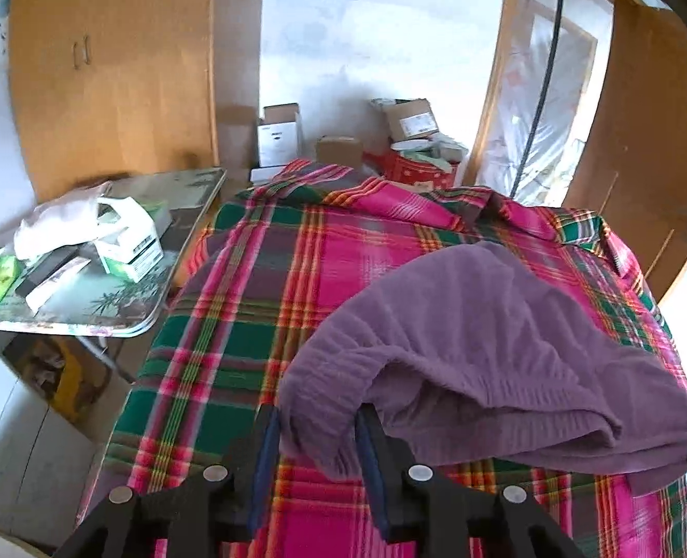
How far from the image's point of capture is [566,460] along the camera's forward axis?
0.561 ft

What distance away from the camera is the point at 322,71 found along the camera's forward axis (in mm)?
1115

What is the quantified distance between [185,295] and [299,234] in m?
0.142

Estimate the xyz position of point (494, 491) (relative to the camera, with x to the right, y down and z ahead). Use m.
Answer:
(0.111, 0.141, 0.167)

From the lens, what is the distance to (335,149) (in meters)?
1.101

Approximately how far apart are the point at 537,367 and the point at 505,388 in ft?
0.118

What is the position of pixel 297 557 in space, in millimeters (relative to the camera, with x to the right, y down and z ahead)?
(-23, 154, 126)

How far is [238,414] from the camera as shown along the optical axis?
7.57 inches

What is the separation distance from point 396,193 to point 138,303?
1.375 ft

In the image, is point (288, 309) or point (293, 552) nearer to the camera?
point (293, 552)

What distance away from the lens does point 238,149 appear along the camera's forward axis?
101.3 centimetres

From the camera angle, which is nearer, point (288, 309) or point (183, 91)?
point (288, 309)

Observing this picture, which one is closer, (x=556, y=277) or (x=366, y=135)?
(x=556, y=277)

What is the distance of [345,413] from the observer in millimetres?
105

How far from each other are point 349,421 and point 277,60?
1.393 m

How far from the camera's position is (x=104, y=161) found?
2.419 feet

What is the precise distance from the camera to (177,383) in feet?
0.662
